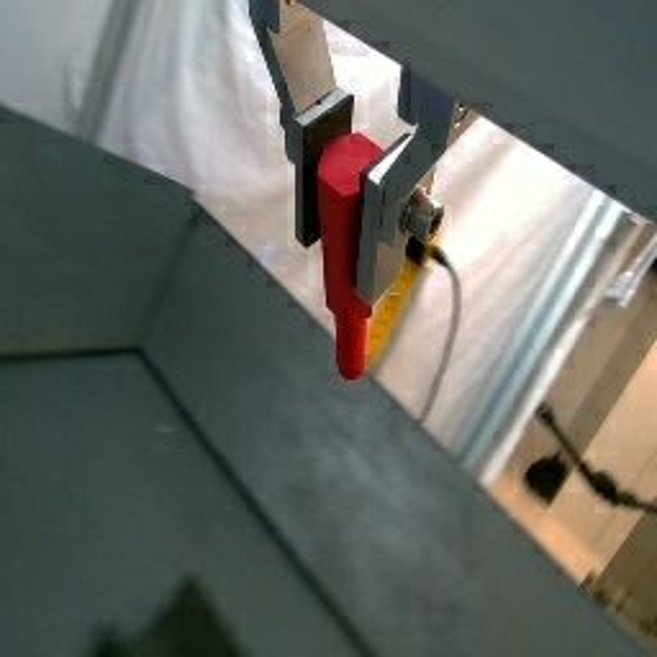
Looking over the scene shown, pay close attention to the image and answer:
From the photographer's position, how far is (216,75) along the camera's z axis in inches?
27.59

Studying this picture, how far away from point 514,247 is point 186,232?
50.4cm

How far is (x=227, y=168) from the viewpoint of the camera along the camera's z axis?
69.1 centimetres

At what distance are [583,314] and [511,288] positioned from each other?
9.0cm

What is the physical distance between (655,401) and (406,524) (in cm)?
294.5

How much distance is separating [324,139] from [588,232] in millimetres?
513

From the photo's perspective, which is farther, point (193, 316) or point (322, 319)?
point (322, 319)

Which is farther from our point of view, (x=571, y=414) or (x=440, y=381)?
(x=571, y=414)

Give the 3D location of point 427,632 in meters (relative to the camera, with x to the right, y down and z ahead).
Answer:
(0.114, 0.242, 0.427)

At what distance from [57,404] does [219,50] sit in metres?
0.520

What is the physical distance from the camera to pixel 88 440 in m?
0.410

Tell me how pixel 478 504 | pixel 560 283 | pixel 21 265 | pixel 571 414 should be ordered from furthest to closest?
1. pixel 571 414
2. pixel 560 283
3. pixel 478 504
4. pixel 21 265

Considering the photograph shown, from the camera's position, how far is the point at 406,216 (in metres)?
0.115

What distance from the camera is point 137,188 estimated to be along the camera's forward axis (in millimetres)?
574

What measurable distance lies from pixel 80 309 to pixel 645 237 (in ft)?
2.288

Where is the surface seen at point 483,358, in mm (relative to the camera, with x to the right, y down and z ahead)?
(233, 29, 572)

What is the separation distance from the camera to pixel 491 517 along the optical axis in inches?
18.87

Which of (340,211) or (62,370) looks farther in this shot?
(62,370)

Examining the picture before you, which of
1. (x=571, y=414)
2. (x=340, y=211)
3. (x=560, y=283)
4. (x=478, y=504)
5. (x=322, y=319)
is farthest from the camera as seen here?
(x=571, y=414)

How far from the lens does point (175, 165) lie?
0.740 meters

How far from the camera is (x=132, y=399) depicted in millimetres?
492

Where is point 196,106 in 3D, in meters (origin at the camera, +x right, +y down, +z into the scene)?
(-0.225, -0.305, 0.722)

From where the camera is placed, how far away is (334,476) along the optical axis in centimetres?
49.6
